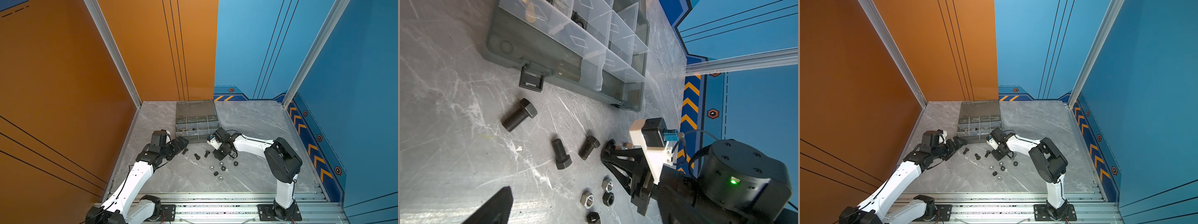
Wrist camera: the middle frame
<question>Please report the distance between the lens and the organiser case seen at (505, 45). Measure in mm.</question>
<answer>189</answer>
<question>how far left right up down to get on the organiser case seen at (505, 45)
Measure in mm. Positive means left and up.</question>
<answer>+97, +68</answer>
